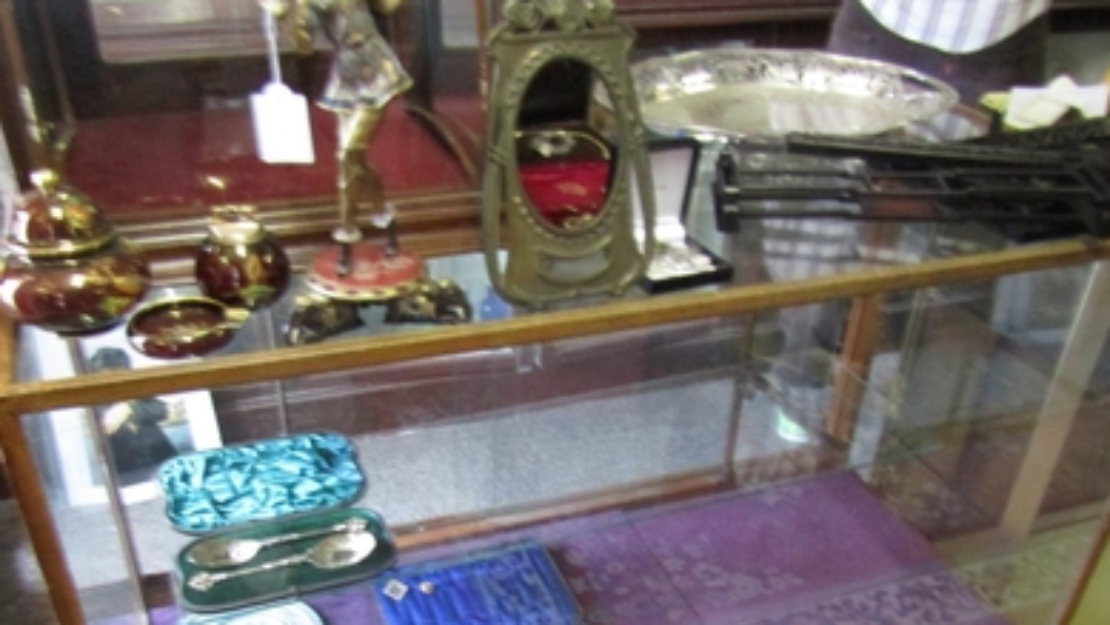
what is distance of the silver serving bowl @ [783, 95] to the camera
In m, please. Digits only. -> 1.866
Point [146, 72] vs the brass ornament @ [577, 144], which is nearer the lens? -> brass ornament @ [577, 144]
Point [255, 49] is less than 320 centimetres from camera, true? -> yes
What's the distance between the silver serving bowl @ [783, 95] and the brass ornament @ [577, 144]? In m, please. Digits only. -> 0.434
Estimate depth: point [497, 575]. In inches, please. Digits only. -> 79.8
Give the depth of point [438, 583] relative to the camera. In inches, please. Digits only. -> 78.7
